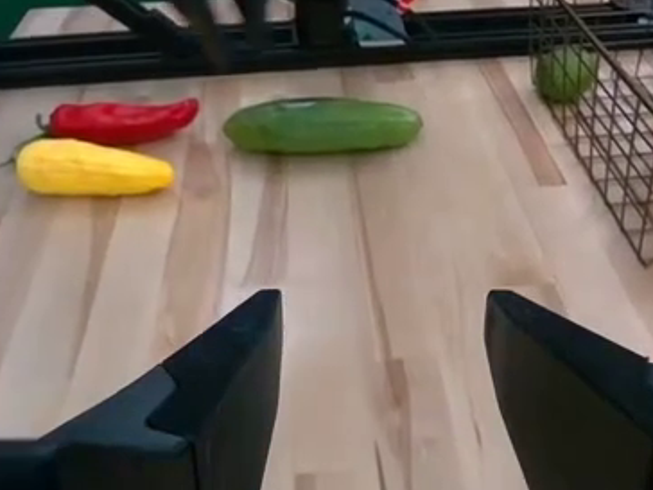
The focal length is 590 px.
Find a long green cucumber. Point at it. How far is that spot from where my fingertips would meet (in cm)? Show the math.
Where the fingertips would meet: pixel (401, 321), depth ≈ 10.9 cm
Long green cucumber: pixel (322, 122), depth ≈ 47.2 cm
Ahead = object depth − fingertip depth = 47.2 − 10.9 = 36.3 cm
Right of the fingertips ≈ -2.8 cm
Down from the fingertips ≈ -9.8 cm
Total distance = √(ahead² + right² + down²) = √(36.3² + (-2.8)² + (-9.8)²) = 37.7 cm
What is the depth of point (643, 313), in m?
0.368
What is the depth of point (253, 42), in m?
0.309
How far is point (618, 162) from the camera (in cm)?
47.6
